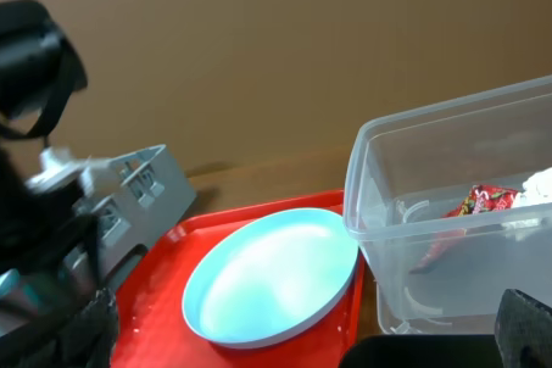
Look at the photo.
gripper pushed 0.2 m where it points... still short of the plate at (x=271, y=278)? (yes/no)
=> Yes
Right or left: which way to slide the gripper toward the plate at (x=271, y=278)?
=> Left
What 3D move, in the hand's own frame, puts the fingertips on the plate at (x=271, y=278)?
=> Left by 0.038 m, down by 0.202 m, forward by 0.243 m
